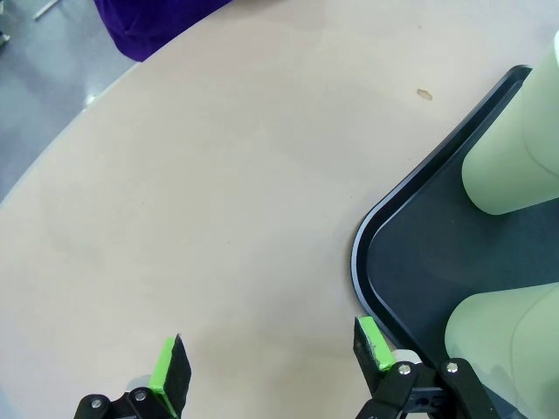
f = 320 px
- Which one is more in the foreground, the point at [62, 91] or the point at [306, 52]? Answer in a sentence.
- The point at [62, 91] and the point at [306, 52] differ in depth, and the closer of them is the point at [306, 52].
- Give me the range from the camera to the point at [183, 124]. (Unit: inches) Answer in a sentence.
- Along the camera's viewing axis, the point at [183, 124] is 10.5 in out.
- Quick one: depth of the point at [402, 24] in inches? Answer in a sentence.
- In camera coordinates, the point at [402, 24] has a depth of 10.6 in.
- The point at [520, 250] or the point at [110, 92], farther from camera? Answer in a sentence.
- Out of the point at [520, 250] and the point at [110, 92], the one further from the camera is the point at [110, 92].
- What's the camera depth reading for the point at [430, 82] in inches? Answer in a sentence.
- The camera sees the point at [430, 82] at a depth of 10.0 in.
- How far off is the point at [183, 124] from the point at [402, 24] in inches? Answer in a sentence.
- The Euclidean distance from the point at [402, 24] to the point at [183, 124] measures 9.6 in.
